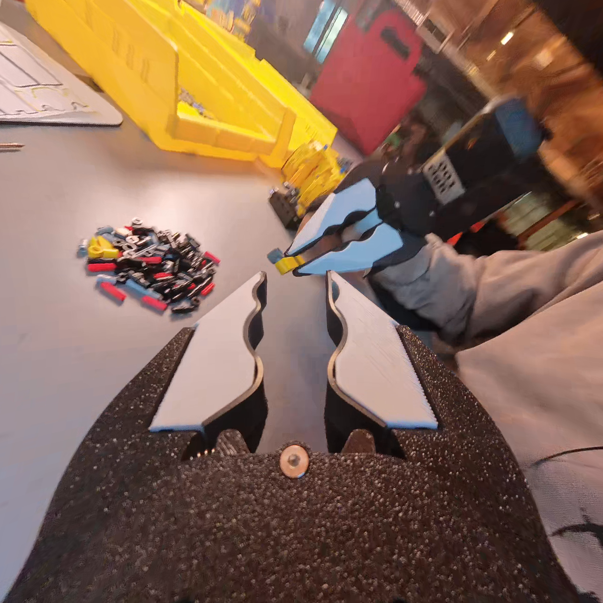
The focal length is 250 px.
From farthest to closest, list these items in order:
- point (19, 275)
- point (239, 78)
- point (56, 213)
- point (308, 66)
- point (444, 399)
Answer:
point (308, 66) → point (239, 78) → point (56, 213) → point (19, 275) → point (444, 399)

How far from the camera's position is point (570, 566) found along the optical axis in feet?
0.53

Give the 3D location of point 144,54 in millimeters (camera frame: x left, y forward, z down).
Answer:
(161, 260, -254)

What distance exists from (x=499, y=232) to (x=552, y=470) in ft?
12.10

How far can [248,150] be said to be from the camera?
1.305ft

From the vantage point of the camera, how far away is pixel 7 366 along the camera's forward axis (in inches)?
4.74

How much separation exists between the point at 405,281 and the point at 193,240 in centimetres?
28.2

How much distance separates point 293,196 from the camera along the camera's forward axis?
36.9 cm

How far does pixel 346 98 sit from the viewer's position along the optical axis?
89.1 centimetres

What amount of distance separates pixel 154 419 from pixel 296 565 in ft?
0.15

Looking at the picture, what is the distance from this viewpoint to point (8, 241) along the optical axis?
0.15m

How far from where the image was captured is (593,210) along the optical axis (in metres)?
4.54

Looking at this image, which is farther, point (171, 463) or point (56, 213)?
point (56, 213)

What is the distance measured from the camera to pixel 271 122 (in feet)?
1.40

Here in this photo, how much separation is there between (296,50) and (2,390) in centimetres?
102.5

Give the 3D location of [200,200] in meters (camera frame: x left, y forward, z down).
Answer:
(0.118, 0.295, -0.118)

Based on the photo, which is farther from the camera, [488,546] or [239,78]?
[239,78]
